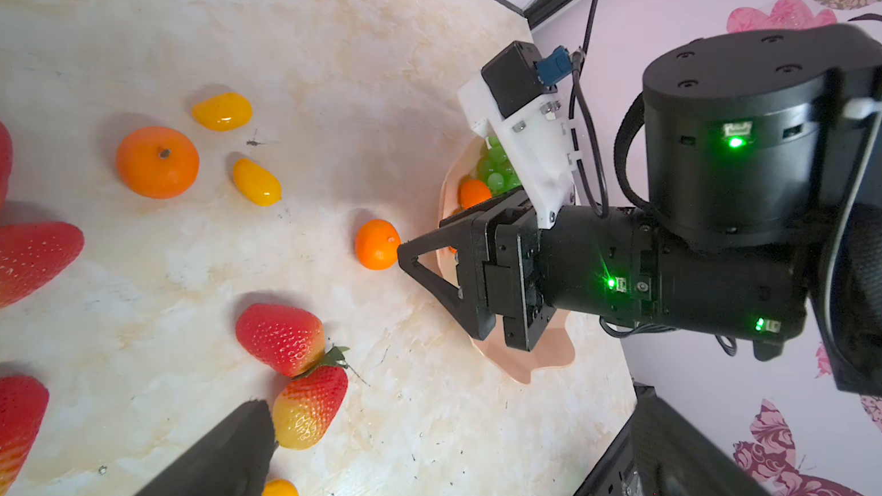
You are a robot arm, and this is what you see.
Relative to the gripper, the strawberry seen at (0, 257) is on the left.
Counting only the direction the gripper points, the strawberry seen at (0, 257) is ahead of the jaw tips by 0.081 m.
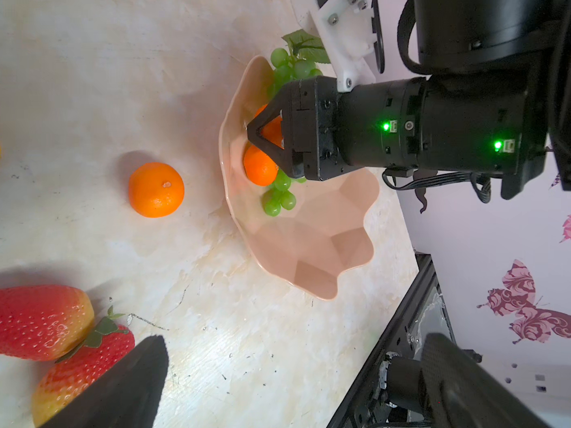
Relative to the gripper, the shallow peach-pink scalloped fruit bowl seen at (305, 244) is on the right.
Counting only the direction the gripper points, the strawberry seen at (27, 322) is ahead of the jaw tips by 0.044 m.
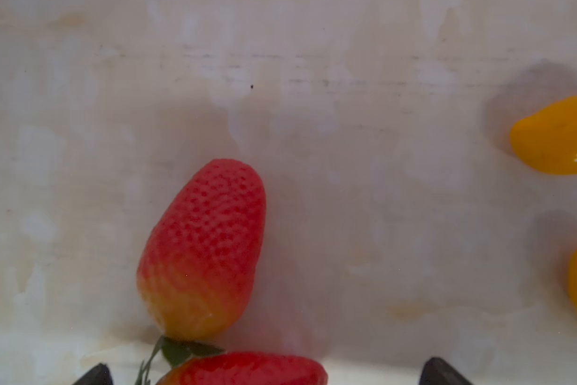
Relative to the gripper, the red strawberry seen at (203, 247) is on the left.
Counting only the direction the gripper points, the red strawberry seen at (203, 247) is ahead of the jaw tips by 0.024 m.
